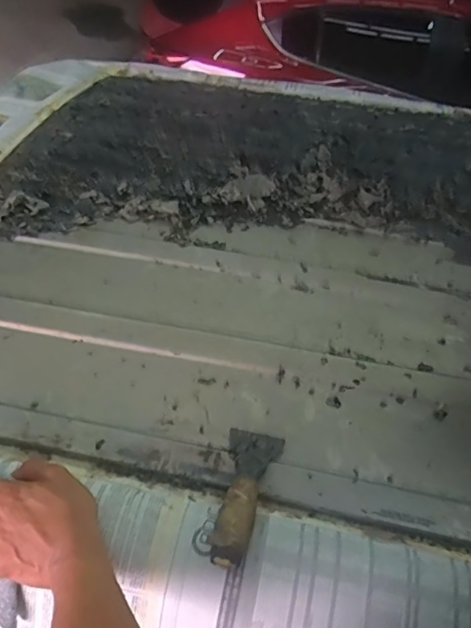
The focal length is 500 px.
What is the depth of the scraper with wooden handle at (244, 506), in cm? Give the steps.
Edges: (258, 433), (229, 567)
Physical span ~ 13.9 cm
Apparent span = sqrt((258 - 229)**2 + (567 - 433)**2) = 137 px
Depth = focal length * physical span / apparent span = 500 * 13.9 / 137 = 50.7 cm
